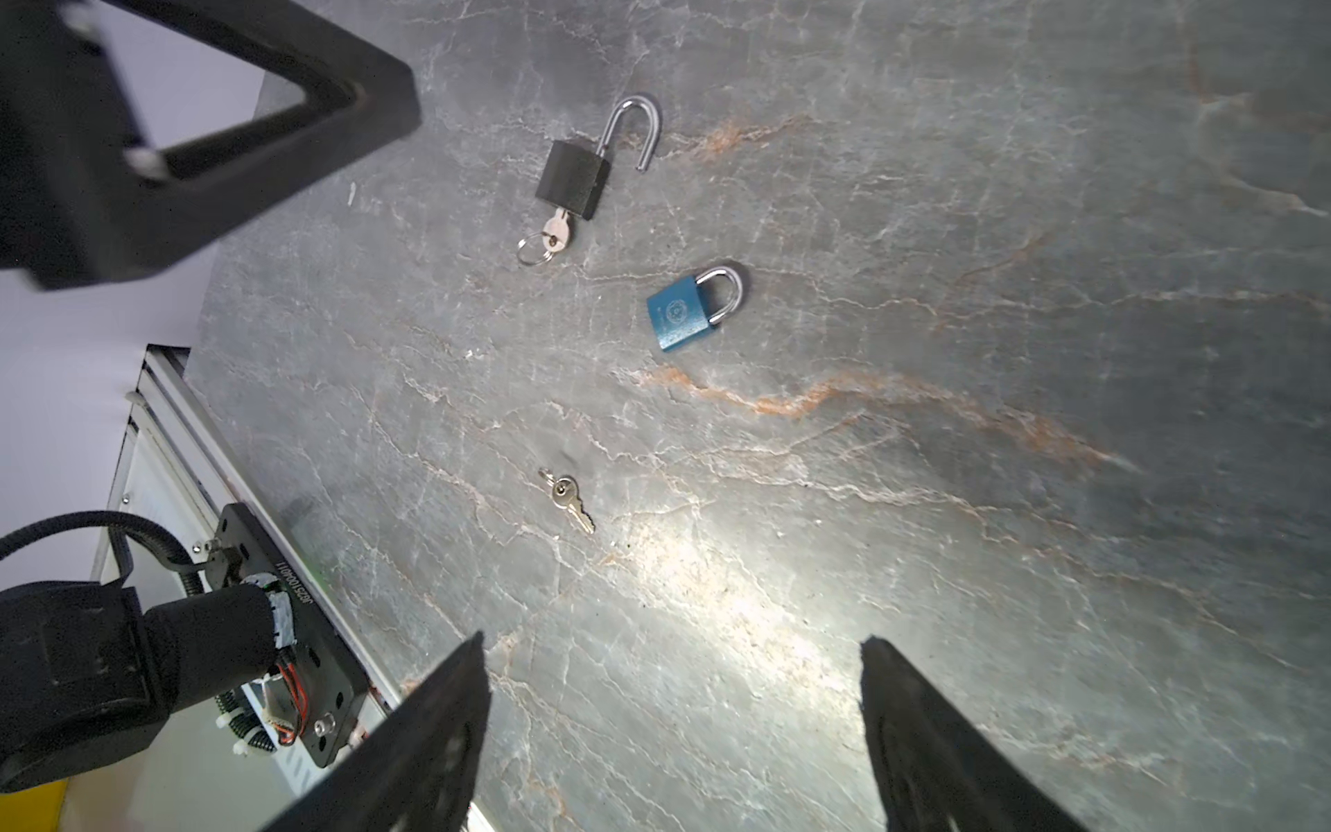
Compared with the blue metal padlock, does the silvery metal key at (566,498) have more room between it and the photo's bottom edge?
no
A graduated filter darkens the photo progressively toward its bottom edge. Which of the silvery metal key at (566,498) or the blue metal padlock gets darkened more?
the silvery metal key
